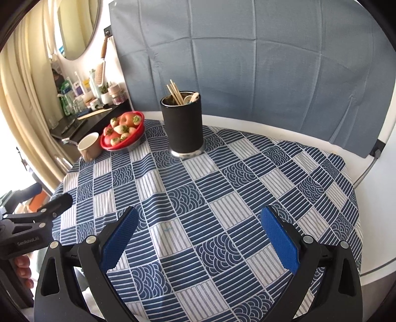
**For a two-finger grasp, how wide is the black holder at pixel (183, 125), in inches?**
4.0 in wide.

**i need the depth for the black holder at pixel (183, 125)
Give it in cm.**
That's 37.3 cm.

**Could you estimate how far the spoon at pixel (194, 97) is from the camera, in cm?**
37.0 cm.

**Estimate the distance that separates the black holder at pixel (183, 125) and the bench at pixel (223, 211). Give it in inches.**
Looks like 8.9 in.

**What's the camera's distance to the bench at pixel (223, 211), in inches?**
The camera is 12.7 in from the bench at pixel (223, 211).

